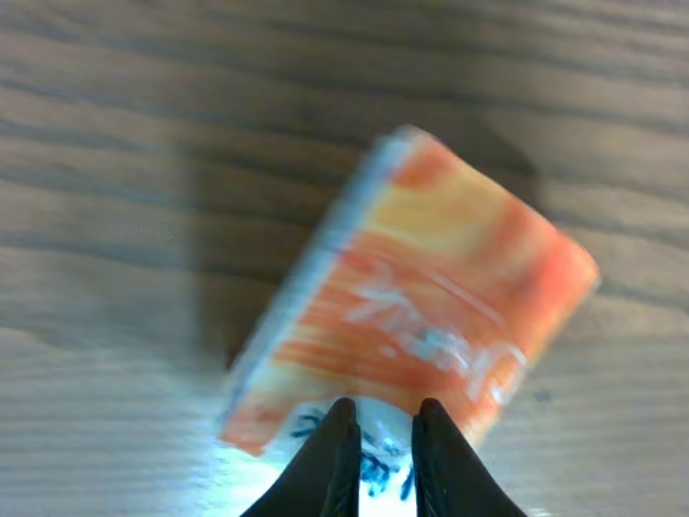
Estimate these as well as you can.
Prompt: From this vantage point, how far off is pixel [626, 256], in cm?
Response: Approximately 12.4 cm.

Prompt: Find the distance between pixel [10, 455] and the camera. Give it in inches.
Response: Its depth is about 4.6 in.

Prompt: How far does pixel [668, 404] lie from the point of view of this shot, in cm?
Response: It's roughly 13.1 cm from the lens.

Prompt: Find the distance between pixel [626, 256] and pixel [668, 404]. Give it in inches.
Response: I'd say 1.9 in.

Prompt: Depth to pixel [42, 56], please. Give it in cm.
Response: Pixel [42, 56] sits about 10.7 cm away.

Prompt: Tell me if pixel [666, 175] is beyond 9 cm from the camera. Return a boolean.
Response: True

